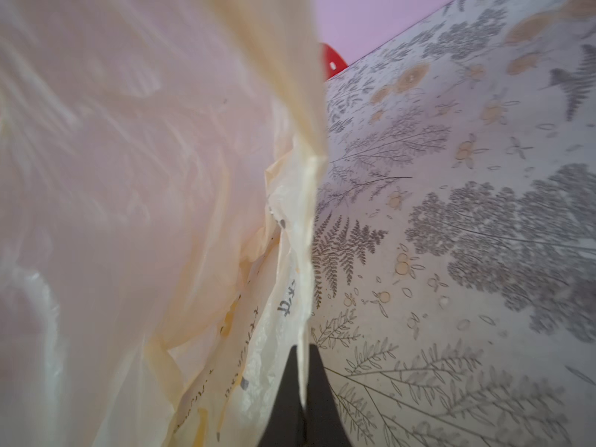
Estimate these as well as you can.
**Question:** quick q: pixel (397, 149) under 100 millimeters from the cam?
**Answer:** No.

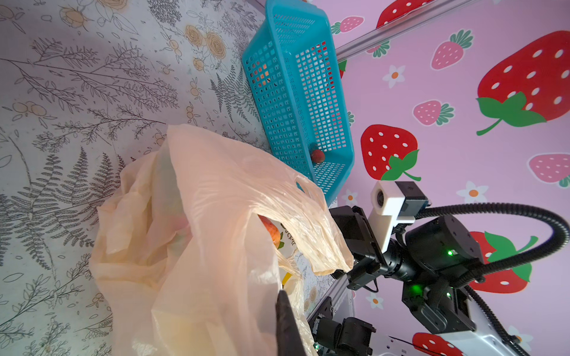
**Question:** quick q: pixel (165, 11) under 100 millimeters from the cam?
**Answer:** No.

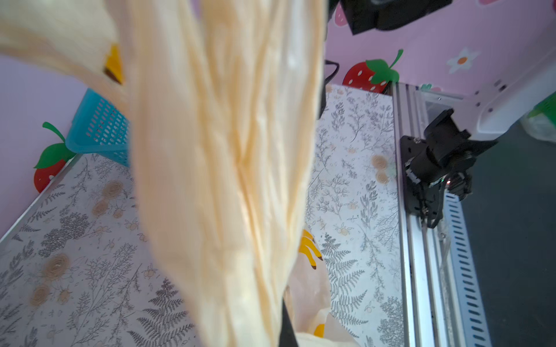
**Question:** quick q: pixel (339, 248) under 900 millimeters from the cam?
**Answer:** Yes.

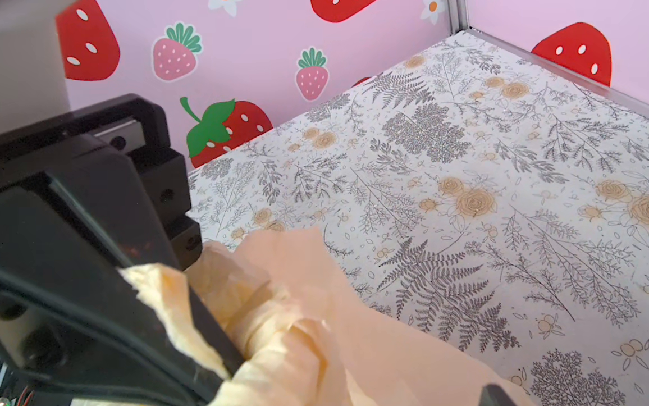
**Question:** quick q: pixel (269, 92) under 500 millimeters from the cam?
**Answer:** No.

